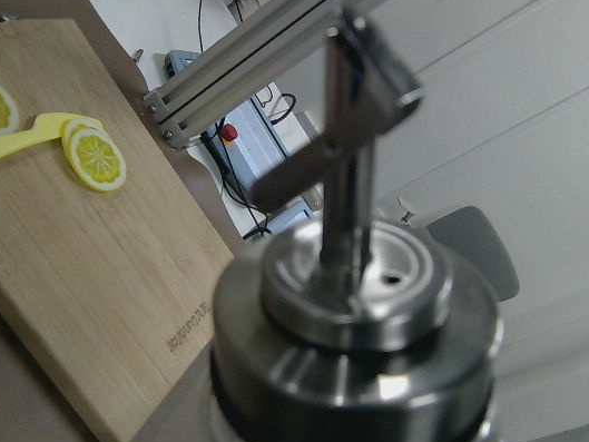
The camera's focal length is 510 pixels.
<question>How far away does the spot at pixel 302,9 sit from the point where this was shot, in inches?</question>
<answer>Roughly 18.9 inches from the viewpoint.</answer>
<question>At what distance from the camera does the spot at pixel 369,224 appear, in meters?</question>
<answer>0.161 meters from the camera.</answer>
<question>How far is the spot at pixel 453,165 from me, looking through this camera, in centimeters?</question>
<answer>Somewhere near 238.1 centimeters.</answer>
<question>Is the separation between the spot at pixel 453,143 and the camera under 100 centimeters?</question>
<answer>No.</answer>
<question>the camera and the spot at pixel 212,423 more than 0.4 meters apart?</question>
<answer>No.</answer>
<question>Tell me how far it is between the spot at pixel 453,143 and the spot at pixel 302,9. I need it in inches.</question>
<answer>Around 79.1 inches, point to point.</answer>
